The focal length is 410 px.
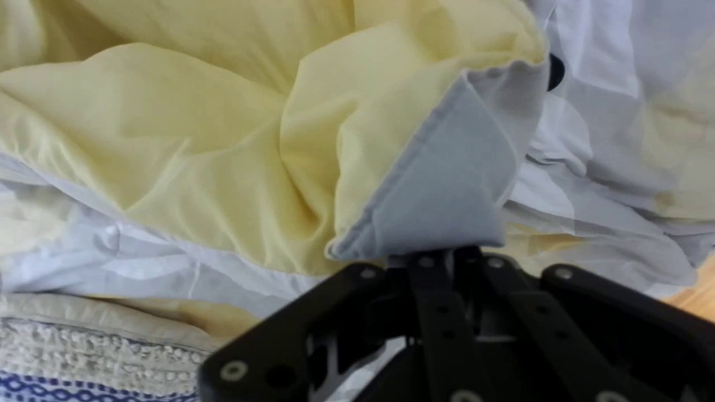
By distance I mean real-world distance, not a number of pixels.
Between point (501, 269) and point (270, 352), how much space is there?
0.237 feet

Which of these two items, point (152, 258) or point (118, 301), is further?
point (118, 301)

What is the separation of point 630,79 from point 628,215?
0.656ft

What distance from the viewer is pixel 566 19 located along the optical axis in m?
0.428

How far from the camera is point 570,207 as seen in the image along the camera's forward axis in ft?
1.758

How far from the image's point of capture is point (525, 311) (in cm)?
9.6

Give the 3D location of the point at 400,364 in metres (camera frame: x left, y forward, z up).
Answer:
(-0.009, 0.088, -0.035)

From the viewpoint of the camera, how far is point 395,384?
0.083 m

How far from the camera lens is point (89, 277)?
0.721 m

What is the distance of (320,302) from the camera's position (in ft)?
0.347

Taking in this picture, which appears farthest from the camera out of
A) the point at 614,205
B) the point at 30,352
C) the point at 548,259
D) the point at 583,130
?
the point at 30,352

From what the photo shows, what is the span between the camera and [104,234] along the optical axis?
65.5cm

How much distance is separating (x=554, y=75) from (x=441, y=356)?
453 millimetres

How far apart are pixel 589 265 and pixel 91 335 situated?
87.1cm

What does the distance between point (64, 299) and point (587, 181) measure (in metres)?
0.889

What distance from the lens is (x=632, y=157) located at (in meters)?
0.527

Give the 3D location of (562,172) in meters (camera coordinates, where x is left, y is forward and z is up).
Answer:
(-0.263, 0.532, 0.040)

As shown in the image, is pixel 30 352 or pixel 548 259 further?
pixel 30 352

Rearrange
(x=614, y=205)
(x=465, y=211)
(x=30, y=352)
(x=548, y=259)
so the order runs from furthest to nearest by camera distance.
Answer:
(x=30, y=352) > (x=548, y=259) > (x=614, y=205) > (x=465, y=211)

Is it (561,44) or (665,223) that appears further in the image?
(665,223)

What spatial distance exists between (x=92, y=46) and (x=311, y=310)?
1.419 feet

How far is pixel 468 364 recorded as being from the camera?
7.7cm

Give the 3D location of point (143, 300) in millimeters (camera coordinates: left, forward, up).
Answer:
(395, 749, -178)
